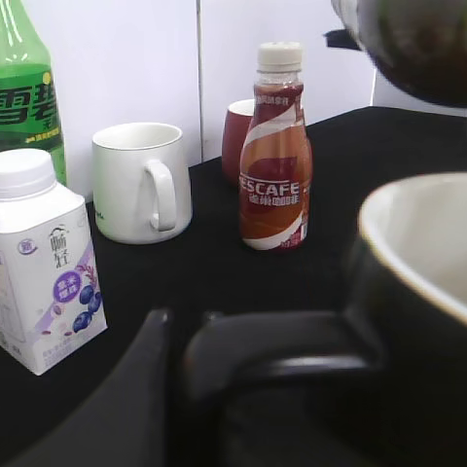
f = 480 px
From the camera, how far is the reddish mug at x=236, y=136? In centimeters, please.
48.5 centimeters
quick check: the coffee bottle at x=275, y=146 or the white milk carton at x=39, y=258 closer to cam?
the white milk carton
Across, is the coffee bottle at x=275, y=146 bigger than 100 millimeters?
no
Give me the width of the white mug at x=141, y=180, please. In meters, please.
0.084 meters
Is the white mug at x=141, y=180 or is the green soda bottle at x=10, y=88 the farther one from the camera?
the white mug
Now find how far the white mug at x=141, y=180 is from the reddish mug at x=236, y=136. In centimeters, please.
14.4 centimeters
